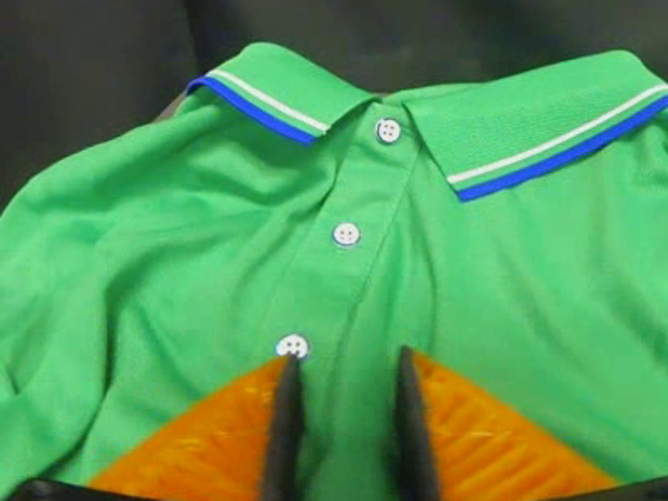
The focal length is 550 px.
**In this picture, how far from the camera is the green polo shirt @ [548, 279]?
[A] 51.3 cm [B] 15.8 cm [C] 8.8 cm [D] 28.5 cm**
B

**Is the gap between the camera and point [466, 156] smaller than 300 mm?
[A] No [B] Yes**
B

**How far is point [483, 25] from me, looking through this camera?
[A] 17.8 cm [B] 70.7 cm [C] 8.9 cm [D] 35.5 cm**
B

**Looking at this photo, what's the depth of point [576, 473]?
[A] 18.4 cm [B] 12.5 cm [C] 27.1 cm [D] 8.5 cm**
D

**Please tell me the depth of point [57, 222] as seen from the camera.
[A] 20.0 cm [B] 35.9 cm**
A

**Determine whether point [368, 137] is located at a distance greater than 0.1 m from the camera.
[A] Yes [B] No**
A

